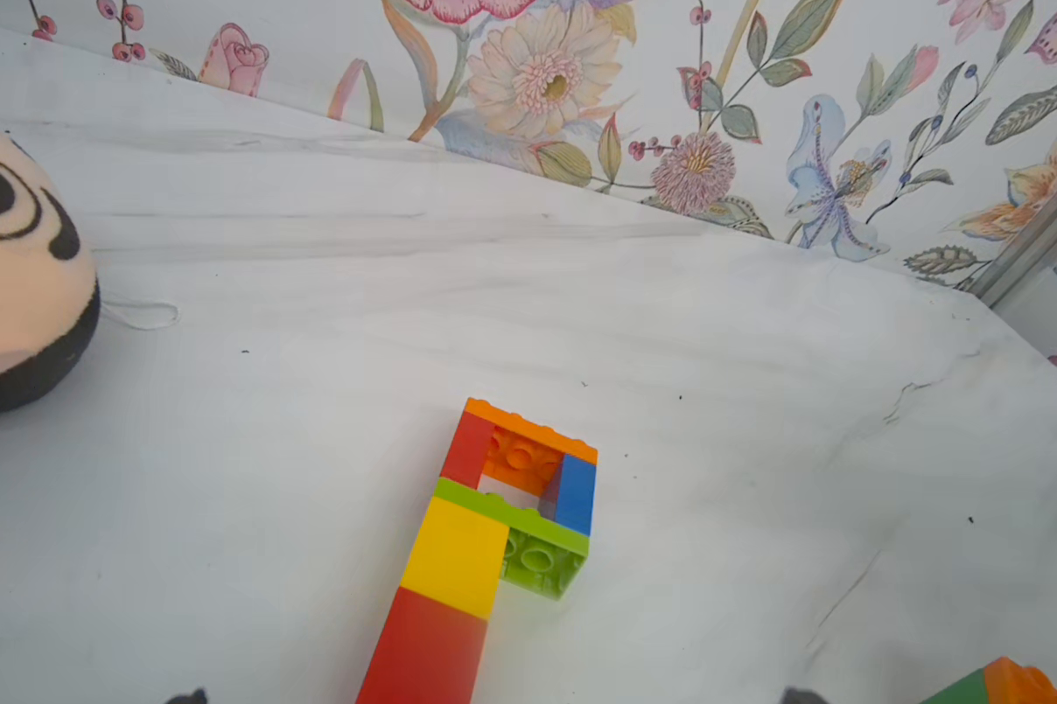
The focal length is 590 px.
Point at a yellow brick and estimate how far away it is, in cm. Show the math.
Position in the image: (454, 568)
Edge pixels: (443, 602), (477, 512)
Size in the image = √((477 − 443)² + (602 − 512)²) = 96 px
True size ≈ 3.4 cm
Distance from the camera = focal length × true size ÷ size in the image = 590 × 3.4 ÷ 96 = 20.9 cm
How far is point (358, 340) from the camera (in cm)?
31.5
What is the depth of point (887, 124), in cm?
62.2
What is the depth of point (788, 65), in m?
0.568
